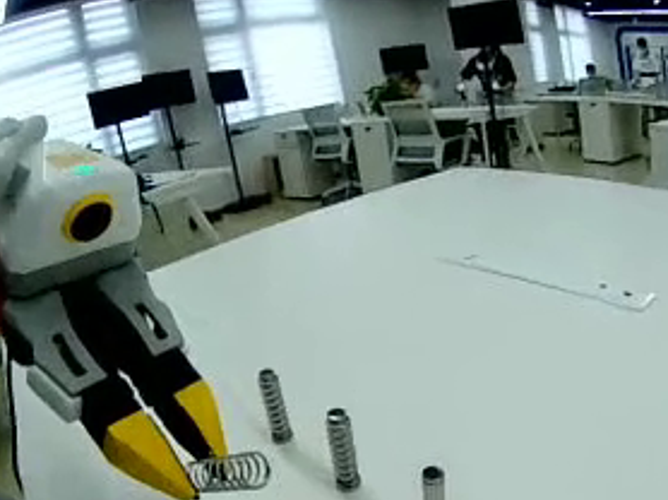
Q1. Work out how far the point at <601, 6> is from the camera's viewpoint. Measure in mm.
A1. Roughly 6541 mm.

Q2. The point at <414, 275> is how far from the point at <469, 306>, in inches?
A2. About 4.9 in.

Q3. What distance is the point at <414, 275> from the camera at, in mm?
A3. It's about 662 mm away.

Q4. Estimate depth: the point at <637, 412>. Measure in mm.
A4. About 323 mm.

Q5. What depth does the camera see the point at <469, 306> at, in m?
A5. I'd estimate 0.548 m.

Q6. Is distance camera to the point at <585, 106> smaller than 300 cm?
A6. Nope.

